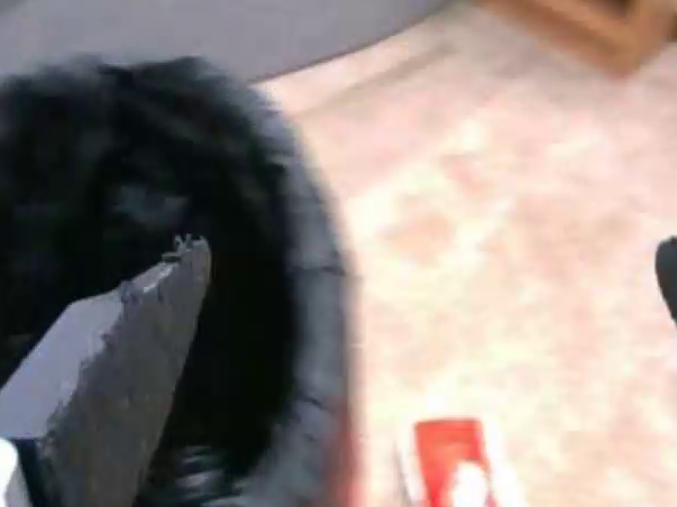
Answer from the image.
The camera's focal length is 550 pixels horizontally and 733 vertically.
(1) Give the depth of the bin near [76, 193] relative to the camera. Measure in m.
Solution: That's 0.305 m.
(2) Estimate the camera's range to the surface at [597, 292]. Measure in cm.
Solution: That's 70.6 cm.
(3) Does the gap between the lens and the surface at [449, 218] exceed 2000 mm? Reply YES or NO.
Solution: NO
